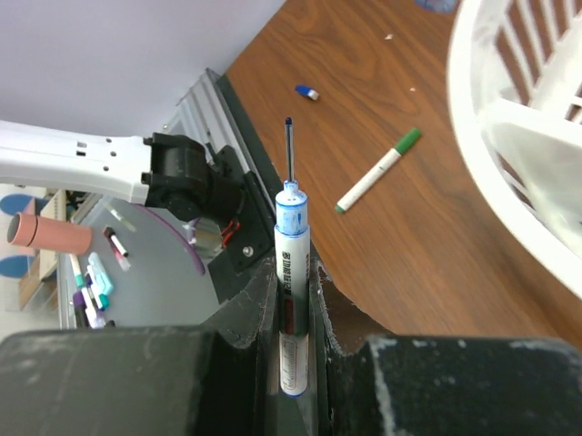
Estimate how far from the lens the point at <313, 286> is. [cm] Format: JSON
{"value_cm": 11.5}
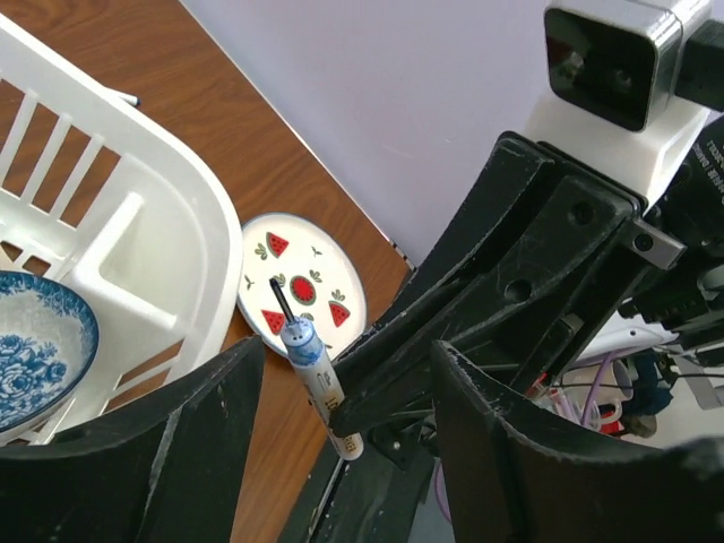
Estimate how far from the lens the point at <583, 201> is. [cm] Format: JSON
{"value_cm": 14.5}
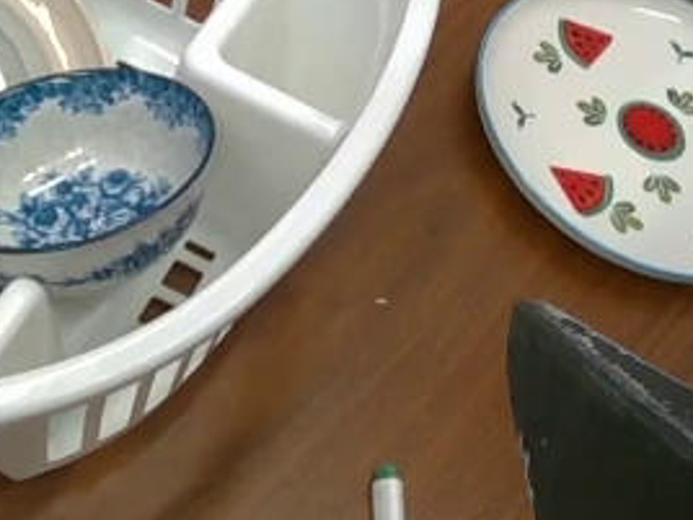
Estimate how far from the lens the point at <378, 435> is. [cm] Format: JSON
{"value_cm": 46.4}
